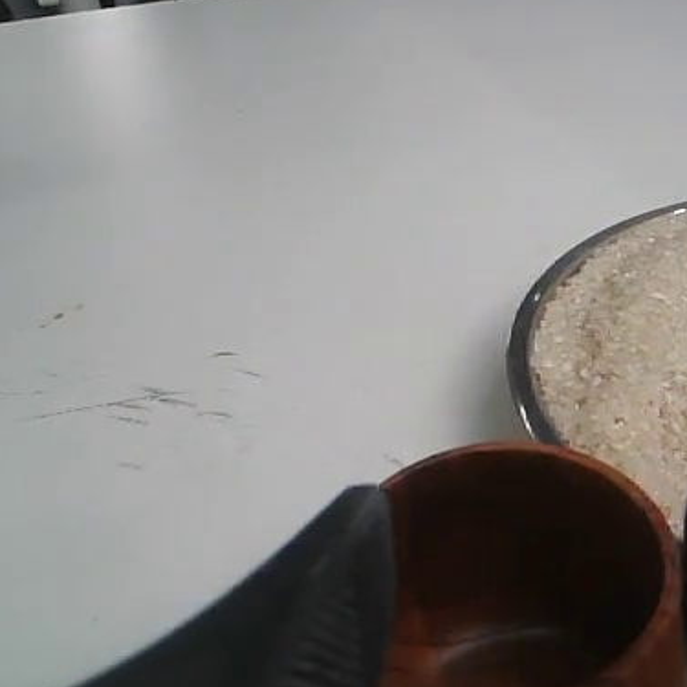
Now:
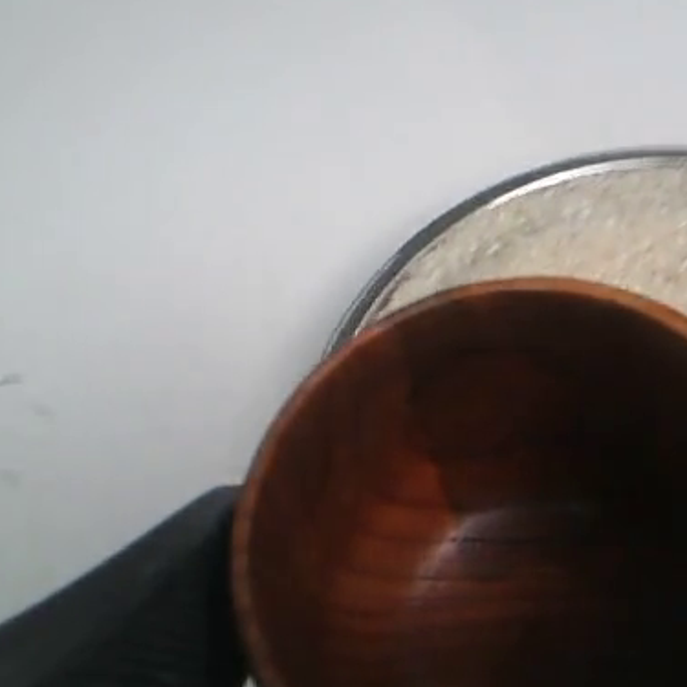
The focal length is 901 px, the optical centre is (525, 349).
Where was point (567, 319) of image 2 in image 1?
moved
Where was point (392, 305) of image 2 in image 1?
[582, 275]
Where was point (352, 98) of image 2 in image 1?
[515, 194]
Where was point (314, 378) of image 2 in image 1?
moved
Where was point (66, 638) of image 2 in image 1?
on the gripper
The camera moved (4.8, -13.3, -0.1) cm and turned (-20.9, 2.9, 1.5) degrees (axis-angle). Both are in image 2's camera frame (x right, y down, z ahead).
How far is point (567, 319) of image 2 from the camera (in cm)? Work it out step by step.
Match in image 1: it moved, so can't triangulate
Depth ≈ 12.6 cm
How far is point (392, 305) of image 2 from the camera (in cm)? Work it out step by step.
Match in image 1: (582, 275)
Lens distortion: small
With the camera's turn undone = (582, 275) rotated by (20.9, -2.9, -1.5) degrees = (533, -83)
Shift in y = -83 − 305 = -388 px
Pixels from centre = -83 − 349 = -432 px
Depth = (focal length × move down − pixels from centre × move ahead) ÷ shift = (901 × (-13.3) − (-432) × (-0.1)) ÷ (-388) = (-11983.3 − 43.2) ÷ (-388) = -12026.5 ÷ (-388) = 31.0 cm
